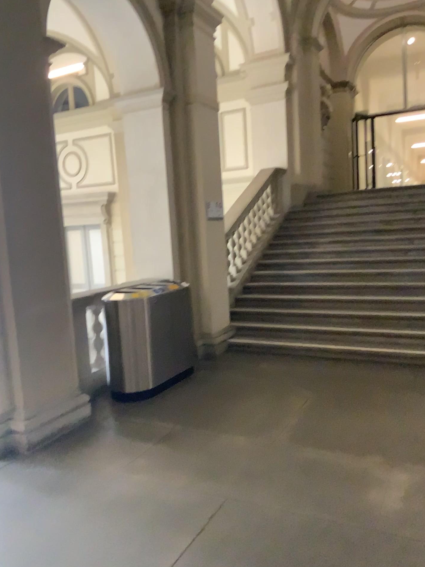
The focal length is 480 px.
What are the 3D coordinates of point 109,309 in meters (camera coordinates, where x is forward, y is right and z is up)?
(4.42, -0.95, -0.24)

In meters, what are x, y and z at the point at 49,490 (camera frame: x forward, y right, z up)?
(3.00, -1.02, -1.29)

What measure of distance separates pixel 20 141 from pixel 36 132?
20cm

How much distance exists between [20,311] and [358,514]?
267 cm

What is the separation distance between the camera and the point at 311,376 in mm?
4797

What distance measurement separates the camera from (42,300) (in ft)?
12.5

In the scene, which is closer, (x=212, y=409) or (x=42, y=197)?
(x=42, y=197)

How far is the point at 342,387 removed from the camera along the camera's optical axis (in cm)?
447

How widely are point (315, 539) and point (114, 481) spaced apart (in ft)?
4.42

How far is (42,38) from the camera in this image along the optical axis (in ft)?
12.6

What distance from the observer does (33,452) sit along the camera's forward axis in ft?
11.6

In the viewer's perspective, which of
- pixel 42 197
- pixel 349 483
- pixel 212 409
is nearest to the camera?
pixel 349 483

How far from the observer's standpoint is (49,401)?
12.8ft

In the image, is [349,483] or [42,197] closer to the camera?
[349,483]

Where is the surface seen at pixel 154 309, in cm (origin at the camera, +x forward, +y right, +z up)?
(461, -56, -25)

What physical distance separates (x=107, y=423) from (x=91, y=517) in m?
1.33

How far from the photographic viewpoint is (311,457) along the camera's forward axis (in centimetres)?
323

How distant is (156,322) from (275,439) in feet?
5.56

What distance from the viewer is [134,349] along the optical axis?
14.6 feet

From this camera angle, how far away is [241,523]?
2.52m

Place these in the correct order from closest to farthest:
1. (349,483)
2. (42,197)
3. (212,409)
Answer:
1. (349,483)
2. (42,197)
3. (212,409)

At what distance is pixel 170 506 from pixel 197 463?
0.51 meters
